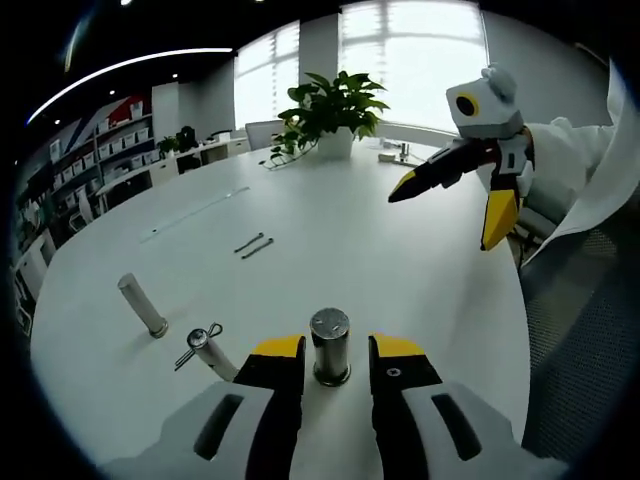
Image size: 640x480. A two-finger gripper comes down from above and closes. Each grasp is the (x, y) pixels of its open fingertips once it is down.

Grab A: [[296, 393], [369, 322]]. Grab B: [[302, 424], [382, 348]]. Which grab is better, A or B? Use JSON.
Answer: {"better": "A", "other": "slips"}

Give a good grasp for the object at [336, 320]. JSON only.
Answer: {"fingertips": [[296, 352], [365, 350]]}

